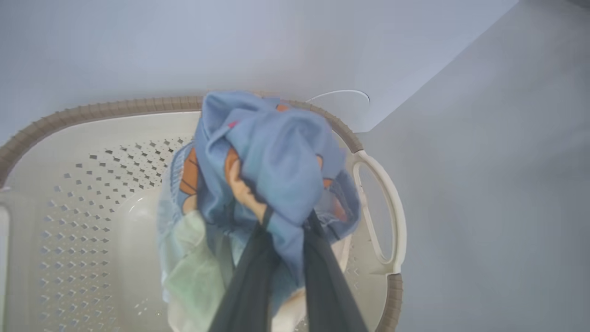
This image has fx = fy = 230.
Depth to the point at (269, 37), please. approx. 0.164 m
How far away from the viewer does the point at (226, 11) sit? approx. 0.141 m
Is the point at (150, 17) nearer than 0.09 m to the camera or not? no
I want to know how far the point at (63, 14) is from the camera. approx. 0.123 m
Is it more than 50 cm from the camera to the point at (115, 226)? no
